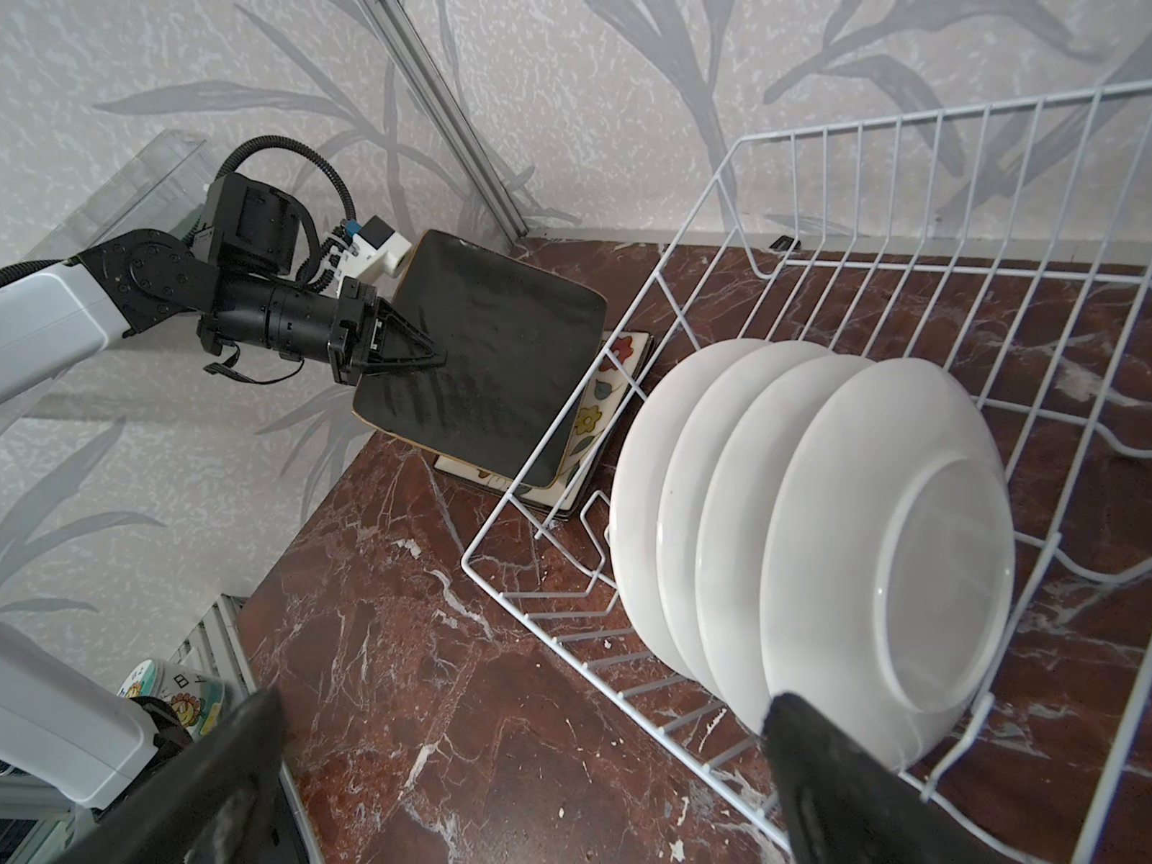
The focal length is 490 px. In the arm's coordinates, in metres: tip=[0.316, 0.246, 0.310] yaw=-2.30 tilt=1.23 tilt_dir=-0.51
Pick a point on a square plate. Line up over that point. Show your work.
Square plate: pixel (494, 351)
Going straight down, the gripper lands at: (764, 819)
Gap right in the picture ≈ -0.121 m
Gap up in the picture ≈ 0.341 m
Picture right, in the arm's axes = (cos(yaw), sin(yaw)) = (cos(-2.30), sin(-2.30)) = (-0.666, -0.746)
Picture up, in the arm's axes = (-sin(yaw), cos(yaw)) = (0.746, -0.666)
Move = gap right · picture right + gap up · picture up = -0.121 · (-0.666, -0.746) + 0.341 · (0.746, -0.666) = (0.335, -0.137) m
Goal = tip + move = (0.316, 0.246) + (0.335, -0.137) = (0.651, 0.109) m
Distance to move = √(0.335² + (-0.137)²) = 0.362 m
Lined up before the move (within 0.02 m)? 0.362 ≥ 0.02, so no
